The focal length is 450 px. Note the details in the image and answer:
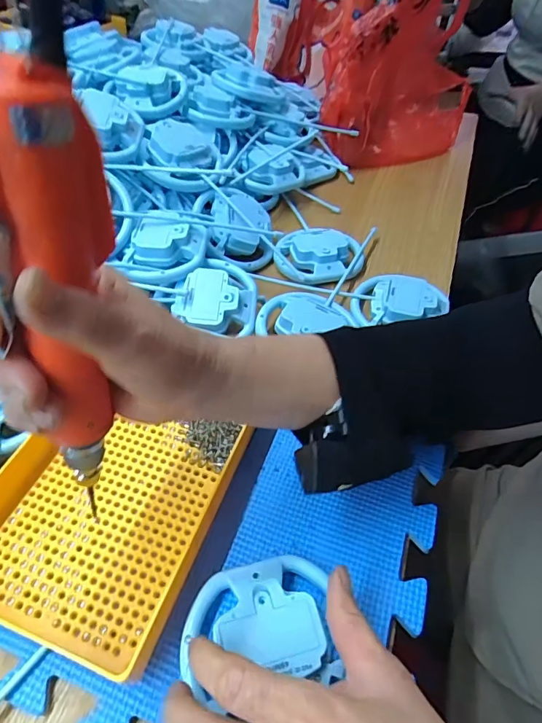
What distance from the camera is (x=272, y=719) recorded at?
193mm

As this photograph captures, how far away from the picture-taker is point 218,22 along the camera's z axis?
3.288 feet

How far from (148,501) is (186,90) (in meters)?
0.558

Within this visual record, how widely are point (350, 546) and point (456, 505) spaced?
0.182 metres

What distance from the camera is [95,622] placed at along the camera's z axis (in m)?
0.274

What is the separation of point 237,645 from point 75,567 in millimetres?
121

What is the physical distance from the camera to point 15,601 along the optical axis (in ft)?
0.925

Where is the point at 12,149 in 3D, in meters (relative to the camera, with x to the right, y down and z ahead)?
(-0.084, -0.069, 0.145)

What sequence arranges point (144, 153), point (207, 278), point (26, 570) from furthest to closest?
point (144, 153), point (207, 278), point (26, 570)

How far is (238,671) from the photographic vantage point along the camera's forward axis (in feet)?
0.670

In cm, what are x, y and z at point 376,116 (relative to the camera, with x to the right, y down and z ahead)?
(17.0, -39.2, 72.0)

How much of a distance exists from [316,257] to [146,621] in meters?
0.389

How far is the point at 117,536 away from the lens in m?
0.308

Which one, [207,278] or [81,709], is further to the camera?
[207,278]

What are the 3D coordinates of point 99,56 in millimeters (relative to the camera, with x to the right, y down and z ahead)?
(-231, -410, 604)

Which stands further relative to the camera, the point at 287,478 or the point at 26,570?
the point at 287,478

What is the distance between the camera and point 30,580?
290 mm

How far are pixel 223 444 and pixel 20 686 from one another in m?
0.187

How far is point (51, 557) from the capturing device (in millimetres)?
300

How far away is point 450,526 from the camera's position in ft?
1.445

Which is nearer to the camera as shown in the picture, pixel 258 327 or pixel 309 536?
pixel 309 536

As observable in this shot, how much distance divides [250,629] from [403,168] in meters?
0.695

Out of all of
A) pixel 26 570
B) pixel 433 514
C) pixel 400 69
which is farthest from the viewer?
pixel 400 69
